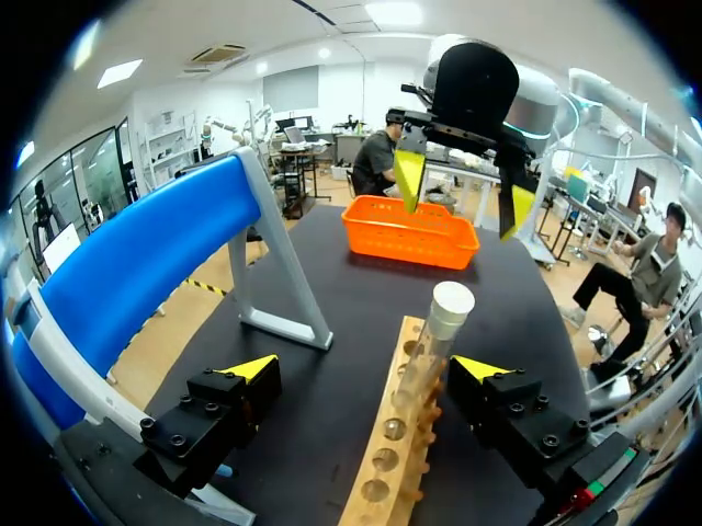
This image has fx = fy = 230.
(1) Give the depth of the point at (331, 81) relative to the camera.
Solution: It's roughly 153.5 inches from the lens.
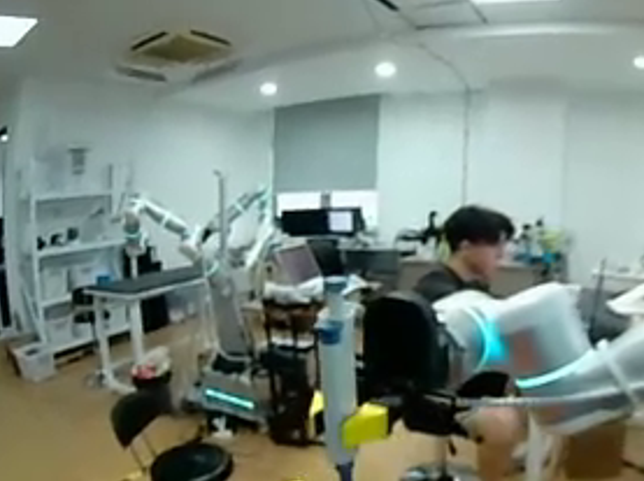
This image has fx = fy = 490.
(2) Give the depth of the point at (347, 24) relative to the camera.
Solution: It's roughly 143.3 inches from the lens.
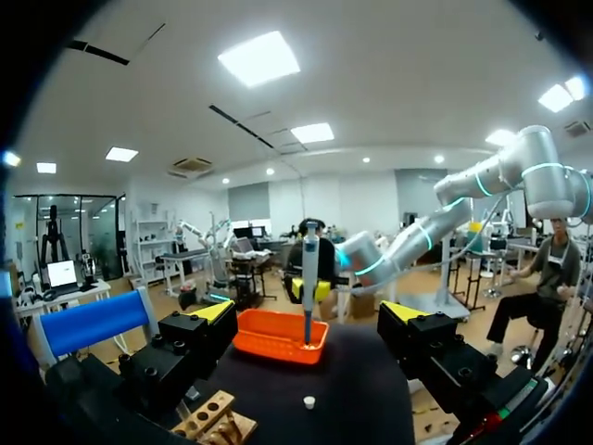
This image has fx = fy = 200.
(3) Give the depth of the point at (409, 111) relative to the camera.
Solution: It's roughly 83.5 inches from the lens.
